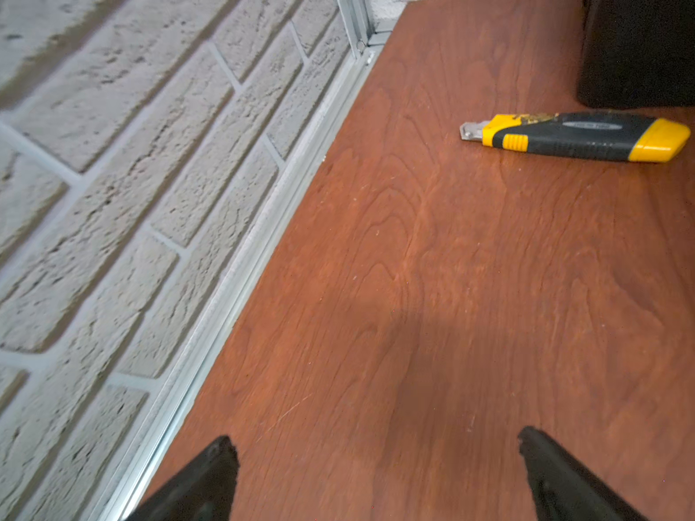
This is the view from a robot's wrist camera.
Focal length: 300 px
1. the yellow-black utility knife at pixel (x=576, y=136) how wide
3.4 centimeters
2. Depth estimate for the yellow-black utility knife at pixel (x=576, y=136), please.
22.3 centimeters
